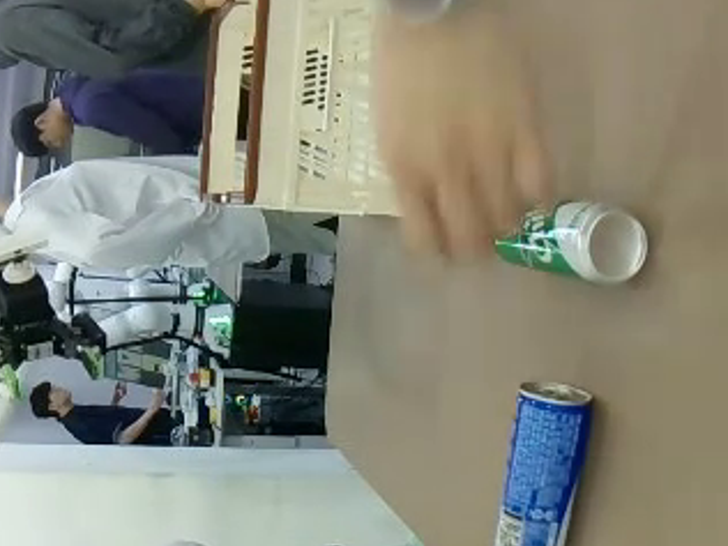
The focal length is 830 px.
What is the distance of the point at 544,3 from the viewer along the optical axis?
2.160 ft

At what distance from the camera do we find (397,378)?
93.3 cm

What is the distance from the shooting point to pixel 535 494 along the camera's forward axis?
1.790 ft

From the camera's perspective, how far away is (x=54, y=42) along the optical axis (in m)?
1.77

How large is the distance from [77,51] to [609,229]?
158.6 centimetres

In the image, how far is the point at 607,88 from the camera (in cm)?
56.7

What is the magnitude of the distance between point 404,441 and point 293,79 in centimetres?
40.9

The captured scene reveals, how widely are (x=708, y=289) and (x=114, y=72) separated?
1.66 meters

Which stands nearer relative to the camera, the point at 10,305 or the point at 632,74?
the point at 632,74

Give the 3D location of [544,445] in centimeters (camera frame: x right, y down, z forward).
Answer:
(12.3, 11.4, 54.0)

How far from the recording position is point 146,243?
191.8 centimetres

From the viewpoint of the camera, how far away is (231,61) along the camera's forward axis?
1.07m

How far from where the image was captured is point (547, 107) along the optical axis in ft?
2.12

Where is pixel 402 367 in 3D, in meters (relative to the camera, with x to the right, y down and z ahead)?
(0.043, 0.105, 0.925)

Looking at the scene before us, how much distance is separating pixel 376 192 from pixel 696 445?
16.58 inches

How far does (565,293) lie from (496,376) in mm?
127

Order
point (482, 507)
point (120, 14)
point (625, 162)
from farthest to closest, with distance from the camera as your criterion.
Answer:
point (120, 14), point (482, 507), point (625, 162)

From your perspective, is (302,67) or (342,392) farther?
(342,392)

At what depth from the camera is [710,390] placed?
445 millimetres

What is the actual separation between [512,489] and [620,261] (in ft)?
0.58

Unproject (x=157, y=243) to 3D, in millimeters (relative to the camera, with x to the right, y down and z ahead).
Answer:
(-489, -78, 1935)

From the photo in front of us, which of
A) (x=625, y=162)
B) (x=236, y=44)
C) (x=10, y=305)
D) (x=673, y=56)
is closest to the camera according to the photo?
(x=673, y=56)
